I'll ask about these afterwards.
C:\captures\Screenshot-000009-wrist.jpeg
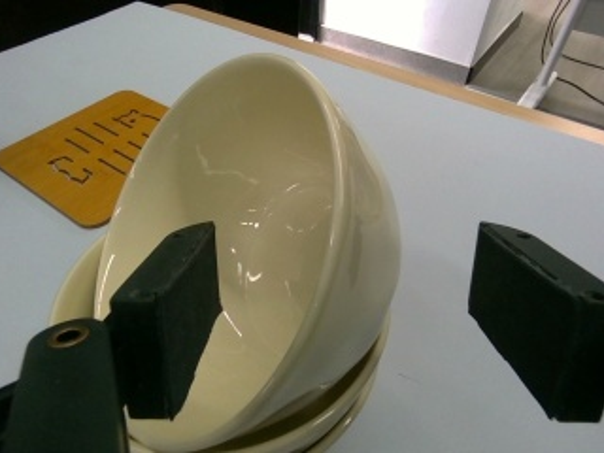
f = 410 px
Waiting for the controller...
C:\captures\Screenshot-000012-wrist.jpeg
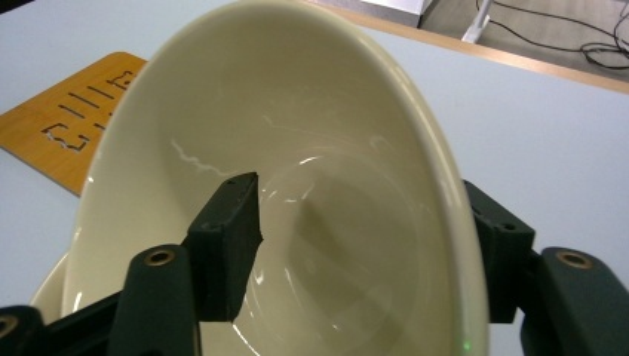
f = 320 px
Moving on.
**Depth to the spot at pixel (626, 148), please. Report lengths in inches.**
about 10.3 inches

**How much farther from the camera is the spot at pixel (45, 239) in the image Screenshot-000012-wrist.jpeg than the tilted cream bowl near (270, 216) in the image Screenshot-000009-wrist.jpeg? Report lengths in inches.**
1.4 inches

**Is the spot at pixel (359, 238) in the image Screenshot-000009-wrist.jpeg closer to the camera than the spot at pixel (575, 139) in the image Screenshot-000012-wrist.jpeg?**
yes

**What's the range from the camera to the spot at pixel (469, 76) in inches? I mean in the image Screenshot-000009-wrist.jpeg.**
about 71.7 inches

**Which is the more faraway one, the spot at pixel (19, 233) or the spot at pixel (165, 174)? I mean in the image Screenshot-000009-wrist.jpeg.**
the spot at pixel (19, 233)

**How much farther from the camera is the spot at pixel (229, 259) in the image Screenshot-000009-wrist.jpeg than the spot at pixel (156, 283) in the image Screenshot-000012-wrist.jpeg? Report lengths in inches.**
4.4 inches

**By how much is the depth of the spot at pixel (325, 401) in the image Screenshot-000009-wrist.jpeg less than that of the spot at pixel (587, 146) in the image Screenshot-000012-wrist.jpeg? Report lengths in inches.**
5.7 inches

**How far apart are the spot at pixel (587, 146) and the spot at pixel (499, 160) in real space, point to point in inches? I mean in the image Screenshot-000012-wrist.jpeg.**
about 3.3 inches

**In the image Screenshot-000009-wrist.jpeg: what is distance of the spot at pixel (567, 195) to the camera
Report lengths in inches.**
about 12.5 inches

